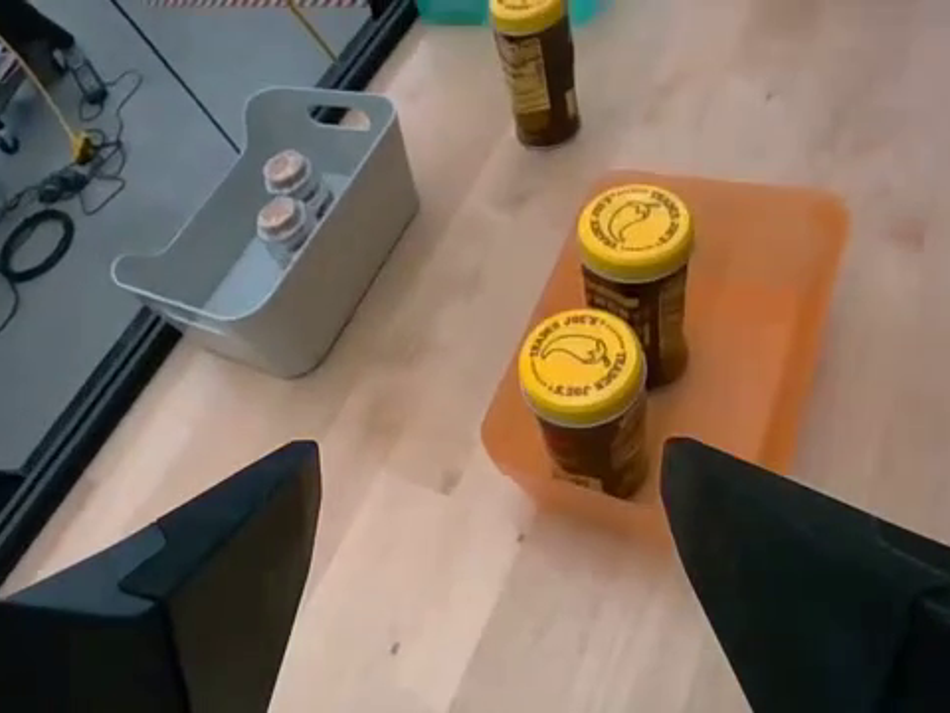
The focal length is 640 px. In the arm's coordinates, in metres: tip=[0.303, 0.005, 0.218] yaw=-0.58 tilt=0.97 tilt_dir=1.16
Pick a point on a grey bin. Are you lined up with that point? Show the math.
Grey bin: at (262, 309)
Going straight down, the gripper lands at: (565, 678)
Offset right in the picture ≈ -0.144 m
Offset up in the picture ≈ 0.184 m
Picture right, in the arm's axes = (cos(yaw), sin(yaw)) = (cos(-0.58), sin(-0.58)) = (0.836, -0.548)
Picture up, in the arm's axes = (-sin(yaw), cos(yaw)) = (0.548, 0.836)
Move = offset right * picture right + offset up * picture up = -0.144 * (0.836, -0.548) + 0.184 * (0.548, 0.836) = (-0.020, 0.233) m
Target = tip + move = (0.303, 0.005) + (-0.020, 0.233) = (0.283, 0.238) m
Distance to move = sqrt((-0.020)^2 + 0.233^2) = 0.234 m
Lined up (within 0.02 m)? 0.234 >= 0.02, so no
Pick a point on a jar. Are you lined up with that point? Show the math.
Jar: at (582, 365)
Going straight down, the gripper lands at: (565, 678)
Offset right in the picture ≈ 0.025 m
Offset up in the picture ≈ 0.094 m
Picture right, in the arm's axes = (cos(yaw), sin(yaw)) = (cos(-0.58), sin(-0.58)) = (0.836, -0.548)
Picture up, in the arm's axes = (-sin(yaw), cos(yaw)) = (0.548, 0.836)
Move = offset right * picture right + offset up * picture up = 0.025 * (0.836, -0.548) + 0.094 * (0.548, 0.836) = (0.072, 0.065) m
Target = tip + move = (0.303, 0.005) + (0.072, 0.065) = (0.375, 0.070) m
Distance to move = sqrt(0.072^2 + 0.065^2) = 0.097 m
Lined up (within 0.02 m)? 0.097 >= 0.02, so no
